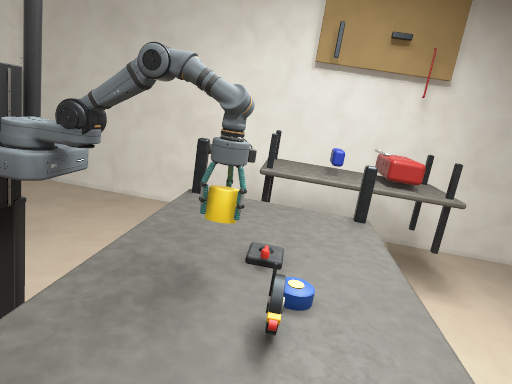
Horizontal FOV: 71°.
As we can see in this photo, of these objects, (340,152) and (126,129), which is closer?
(340,152)

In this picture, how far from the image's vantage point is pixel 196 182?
1.886 meters

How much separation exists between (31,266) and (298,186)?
2737 millimetres

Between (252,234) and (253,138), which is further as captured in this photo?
(253,138)

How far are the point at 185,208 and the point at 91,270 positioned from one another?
0.680 meters

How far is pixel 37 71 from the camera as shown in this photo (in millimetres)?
1177

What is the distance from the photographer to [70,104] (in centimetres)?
97.8

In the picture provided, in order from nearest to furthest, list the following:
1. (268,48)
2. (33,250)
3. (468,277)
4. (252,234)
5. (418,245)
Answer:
1. (252,234)
2. (33,250)
3. (468,277)
4. (268,48)
5. (418,245)

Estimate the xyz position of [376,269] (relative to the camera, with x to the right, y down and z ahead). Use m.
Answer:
(0.425, 0.273, 1.269)

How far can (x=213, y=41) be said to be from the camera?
3.976 meters

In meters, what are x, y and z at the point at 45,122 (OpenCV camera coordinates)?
(-0.588, -0.194, 1.005)

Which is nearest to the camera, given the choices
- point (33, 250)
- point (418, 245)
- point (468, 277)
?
point (33, 250)

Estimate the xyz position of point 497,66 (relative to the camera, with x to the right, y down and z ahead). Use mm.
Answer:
(2484, -1291, 3703)

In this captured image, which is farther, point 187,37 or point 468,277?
point 187,37

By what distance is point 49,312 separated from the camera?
0.764 m

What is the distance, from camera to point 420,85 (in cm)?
382.6

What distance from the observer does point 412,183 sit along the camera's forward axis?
9.399 ft

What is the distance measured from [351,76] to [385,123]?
633mm

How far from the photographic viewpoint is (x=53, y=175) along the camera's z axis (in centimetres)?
104.9

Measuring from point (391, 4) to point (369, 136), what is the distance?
132.5 centimetres

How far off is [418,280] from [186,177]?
2732mm

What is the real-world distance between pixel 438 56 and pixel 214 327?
12.602 feet

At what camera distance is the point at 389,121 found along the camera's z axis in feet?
12.921
